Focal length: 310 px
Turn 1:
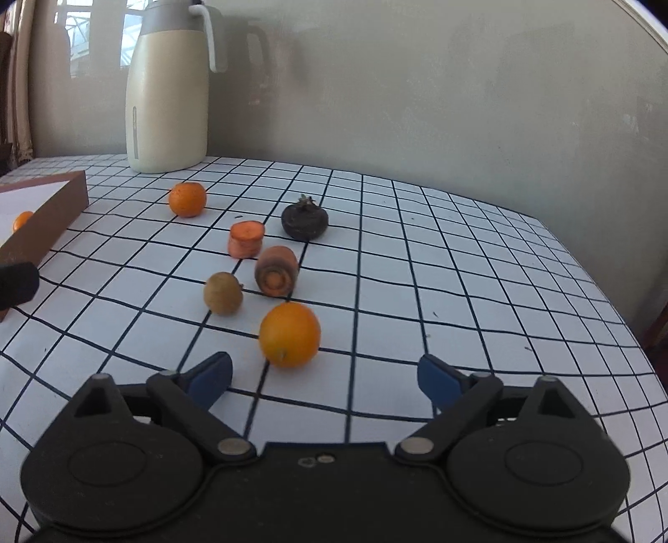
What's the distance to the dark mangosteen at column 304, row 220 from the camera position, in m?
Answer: About 0.269 meters.
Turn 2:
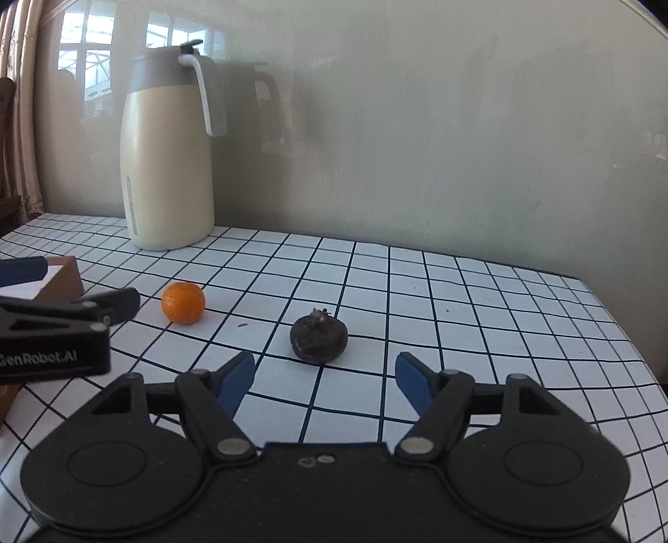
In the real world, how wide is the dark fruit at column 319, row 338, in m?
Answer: About 0.042 meters.
